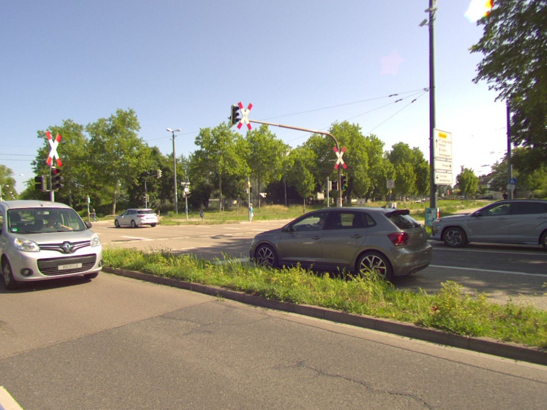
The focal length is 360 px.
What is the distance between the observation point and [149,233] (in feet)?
64.0

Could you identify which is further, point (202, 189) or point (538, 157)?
point (202, 189)

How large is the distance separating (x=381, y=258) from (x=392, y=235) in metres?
0.59

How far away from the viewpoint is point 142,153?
163 feet

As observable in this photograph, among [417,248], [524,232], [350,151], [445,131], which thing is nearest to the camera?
[417,248]

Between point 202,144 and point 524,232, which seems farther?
point 202,144

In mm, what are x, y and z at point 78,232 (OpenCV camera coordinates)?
(-4720, 644, 8375)

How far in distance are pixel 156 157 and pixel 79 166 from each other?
1297 cm

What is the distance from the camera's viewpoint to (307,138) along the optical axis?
7481 cm

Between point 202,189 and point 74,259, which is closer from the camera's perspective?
point 74,259

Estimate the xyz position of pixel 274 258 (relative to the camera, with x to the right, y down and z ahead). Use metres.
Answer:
(0.01, 1.18, 8.03)

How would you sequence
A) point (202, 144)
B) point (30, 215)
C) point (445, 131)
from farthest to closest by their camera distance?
point (202, 144), point (445, 131), point (30, 215)

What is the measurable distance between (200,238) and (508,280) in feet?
41.3

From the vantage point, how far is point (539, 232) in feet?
36.3

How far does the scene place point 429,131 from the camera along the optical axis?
58.3 feet

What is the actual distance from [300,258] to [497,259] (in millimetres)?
5348

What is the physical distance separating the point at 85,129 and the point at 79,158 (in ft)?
14.4

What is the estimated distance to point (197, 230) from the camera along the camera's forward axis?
70.2 ft

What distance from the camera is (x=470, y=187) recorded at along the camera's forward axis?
75373 millimetres

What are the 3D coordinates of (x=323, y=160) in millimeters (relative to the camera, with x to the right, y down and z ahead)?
(9588, -8466, 70299)

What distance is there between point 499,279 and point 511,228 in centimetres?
551

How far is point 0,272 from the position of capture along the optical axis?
7.18 metres

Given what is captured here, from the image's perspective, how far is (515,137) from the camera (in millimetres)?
31352
